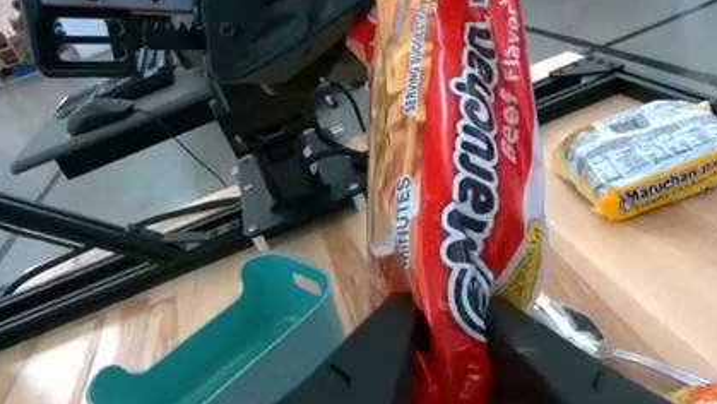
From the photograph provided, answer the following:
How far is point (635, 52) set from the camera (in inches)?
115.81

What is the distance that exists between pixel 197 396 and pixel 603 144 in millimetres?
363

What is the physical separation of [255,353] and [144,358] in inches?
4.49

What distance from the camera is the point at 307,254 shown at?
52.6 cm

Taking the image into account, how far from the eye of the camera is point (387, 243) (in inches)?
4.12

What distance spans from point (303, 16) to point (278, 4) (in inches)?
0.64

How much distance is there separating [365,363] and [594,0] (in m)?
4.420

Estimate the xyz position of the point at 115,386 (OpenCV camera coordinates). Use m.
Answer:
(-0.157, 0.120, 0.368)

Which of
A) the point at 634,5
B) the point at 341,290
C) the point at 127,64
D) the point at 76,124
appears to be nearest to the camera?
the point at 127,64

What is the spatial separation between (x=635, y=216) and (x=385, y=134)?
0.361 meters

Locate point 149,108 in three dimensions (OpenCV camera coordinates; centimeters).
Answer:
(-35.6, -15.9, 98.8)

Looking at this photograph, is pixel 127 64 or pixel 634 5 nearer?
pixel 127 64

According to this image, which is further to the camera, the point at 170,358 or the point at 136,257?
the point at 136,257

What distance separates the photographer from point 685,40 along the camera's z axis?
2864 mm

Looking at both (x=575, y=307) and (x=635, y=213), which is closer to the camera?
(x=575, y=307)

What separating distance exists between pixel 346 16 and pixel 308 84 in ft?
0.181

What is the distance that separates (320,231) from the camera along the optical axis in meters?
0.552

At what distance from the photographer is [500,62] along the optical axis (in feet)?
0.348

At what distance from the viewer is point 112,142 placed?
969mm

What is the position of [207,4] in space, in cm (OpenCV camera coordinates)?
(-5.1, -6.7, 19.6)

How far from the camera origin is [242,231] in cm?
56.9

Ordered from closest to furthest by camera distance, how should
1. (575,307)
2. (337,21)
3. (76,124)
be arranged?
(337,21)
(575,307)
(76,124)

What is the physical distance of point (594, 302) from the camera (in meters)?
0.351
